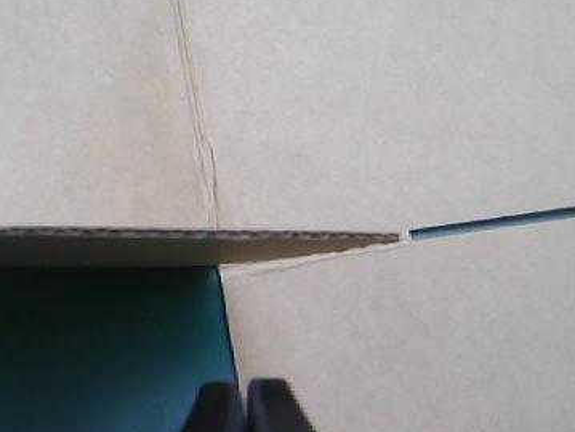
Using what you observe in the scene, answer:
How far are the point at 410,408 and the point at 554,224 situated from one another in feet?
0.253

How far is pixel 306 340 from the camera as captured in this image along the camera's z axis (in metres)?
0.230

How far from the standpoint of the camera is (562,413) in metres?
0.234

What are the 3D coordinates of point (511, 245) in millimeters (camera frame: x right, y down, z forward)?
(69, 9, 252)

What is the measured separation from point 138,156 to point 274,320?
0.066 metres

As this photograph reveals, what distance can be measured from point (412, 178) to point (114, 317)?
103mm

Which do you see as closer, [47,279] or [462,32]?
[47,279]

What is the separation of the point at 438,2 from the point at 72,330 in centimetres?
16.6

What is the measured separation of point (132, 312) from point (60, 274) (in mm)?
24

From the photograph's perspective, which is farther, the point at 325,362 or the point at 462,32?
the point at 462,32

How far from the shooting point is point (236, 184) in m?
0.245

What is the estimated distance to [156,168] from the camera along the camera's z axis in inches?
9.54

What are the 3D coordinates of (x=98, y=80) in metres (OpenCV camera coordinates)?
(-0.060, -0.043, 0.250)

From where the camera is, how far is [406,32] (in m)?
0.274

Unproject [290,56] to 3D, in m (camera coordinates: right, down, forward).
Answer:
(0.001, -0.053, 0.264)

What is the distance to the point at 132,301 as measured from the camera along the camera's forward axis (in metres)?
0.226

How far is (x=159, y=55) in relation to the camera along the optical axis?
257 millimetres

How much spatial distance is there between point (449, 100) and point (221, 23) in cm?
8.0

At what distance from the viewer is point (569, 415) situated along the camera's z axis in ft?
0.769

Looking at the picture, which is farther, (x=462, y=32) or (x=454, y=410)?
(x=462, y=32)

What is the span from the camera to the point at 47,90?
246 mm
